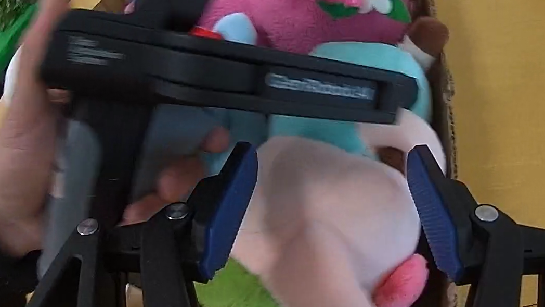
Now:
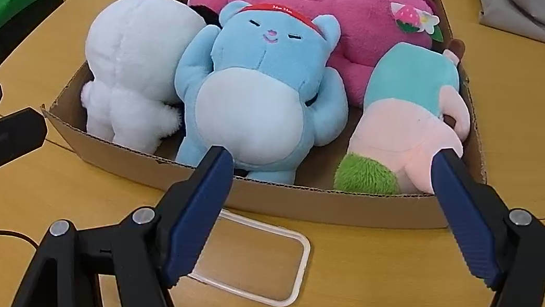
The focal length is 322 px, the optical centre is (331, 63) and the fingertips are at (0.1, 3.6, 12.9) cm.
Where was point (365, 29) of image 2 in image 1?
[289, 22]
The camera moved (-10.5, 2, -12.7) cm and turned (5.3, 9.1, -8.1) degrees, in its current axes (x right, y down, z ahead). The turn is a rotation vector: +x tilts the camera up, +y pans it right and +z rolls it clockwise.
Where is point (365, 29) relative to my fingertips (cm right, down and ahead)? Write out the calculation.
In image 1: (289, 22)
Lens distortion: small
Without the rotation = (289, 22) rotated by (-5.3, -9.1, 8.1) degrees = (240, 42)
Shift in x = 240 - 365 = -125 px
Pixels from centre = 240 - 331 = -91 px
Depth = (focal length * move right - pixels from centre * move ahead) / shift = (322 * (-10.5) - (-91) * (-12.7)) / (-125) = (-3381 - 1155.7) / (-125) = -4536.7 / (-125) = 36.3 cm
Right of the camera = (x - centre x) * depth / focal length = (365 - 331) * 36.3 / 322 = 3.8 cm
Down from the camera = (y - centre y) * depth / focal length = (29 - 63) * 36.3 / 322 = -3.8 cm
From the fingertips = (right, down, depth) - fingertips = (3.8, -3.8, 36.3) - (0.1, 3.6, 12.9) = (3.7, -7.4, 23.4) cm
Would the fingertips close on that exact spot? no
